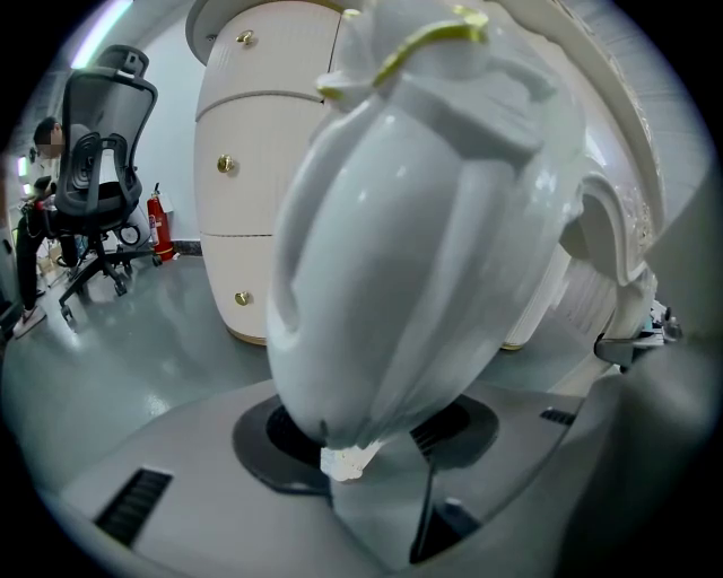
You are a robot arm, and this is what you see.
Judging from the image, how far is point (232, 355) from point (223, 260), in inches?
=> about 8.2 inches
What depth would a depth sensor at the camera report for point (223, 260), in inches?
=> about 10.5 inches
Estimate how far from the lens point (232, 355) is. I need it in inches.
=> about 12.2 inches
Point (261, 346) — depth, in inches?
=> about 13.8 inches
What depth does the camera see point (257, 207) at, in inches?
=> about 8.2 inches
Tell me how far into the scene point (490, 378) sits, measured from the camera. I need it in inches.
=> about 12.6 inches
